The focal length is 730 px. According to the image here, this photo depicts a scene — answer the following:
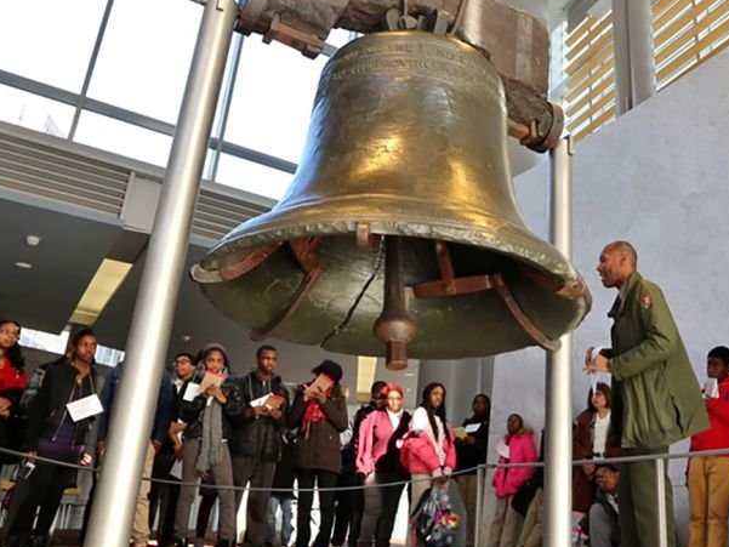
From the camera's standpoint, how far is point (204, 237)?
7.57 m

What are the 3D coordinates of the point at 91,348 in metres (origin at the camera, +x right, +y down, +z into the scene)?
(-1.67, 0.46, 4.56)

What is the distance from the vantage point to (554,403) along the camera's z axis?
1999mm

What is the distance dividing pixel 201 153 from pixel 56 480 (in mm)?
3413

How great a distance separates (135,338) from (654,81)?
6.51 metres

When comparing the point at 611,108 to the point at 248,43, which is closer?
the point at 611,108

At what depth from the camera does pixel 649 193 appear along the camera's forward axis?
5.92m

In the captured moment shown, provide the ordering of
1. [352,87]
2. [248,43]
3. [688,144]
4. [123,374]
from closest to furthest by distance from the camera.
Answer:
[123,374], [352,87], [688,144], [248,43]

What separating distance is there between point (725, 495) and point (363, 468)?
2.55 m

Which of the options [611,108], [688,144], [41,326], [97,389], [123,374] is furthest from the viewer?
[41,326]

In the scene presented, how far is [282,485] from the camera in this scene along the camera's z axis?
6.03 metres

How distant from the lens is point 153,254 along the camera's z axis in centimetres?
152

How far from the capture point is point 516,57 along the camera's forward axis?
2056 millimetres

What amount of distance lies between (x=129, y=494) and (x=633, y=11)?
745cm

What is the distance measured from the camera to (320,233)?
1.32m

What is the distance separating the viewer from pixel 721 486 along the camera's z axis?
14.1 ft

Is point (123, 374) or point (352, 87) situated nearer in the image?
point (123, 374)

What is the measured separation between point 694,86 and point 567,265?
500 cm

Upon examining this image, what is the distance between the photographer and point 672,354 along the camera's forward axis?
10.3ft

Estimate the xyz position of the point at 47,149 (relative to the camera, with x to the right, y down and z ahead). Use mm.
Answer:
(-2966, -1163, 6945)

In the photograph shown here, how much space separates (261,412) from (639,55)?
16.1 ft

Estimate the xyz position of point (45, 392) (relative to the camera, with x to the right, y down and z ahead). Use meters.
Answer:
(-1.90, 0.71, 4.44)

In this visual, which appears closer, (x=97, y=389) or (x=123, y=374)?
(x=123, y=374)
